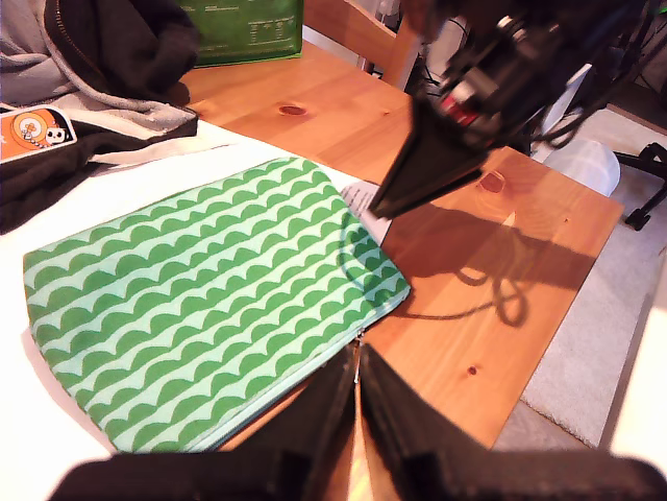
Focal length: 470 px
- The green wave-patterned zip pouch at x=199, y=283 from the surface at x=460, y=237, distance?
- 9.4 in
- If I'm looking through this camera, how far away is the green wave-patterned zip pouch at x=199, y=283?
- 11.6 in
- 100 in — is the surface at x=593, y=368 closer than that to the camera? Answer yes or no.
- Yes
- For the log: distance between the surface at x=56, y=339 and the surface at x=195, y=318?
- 2.8 in
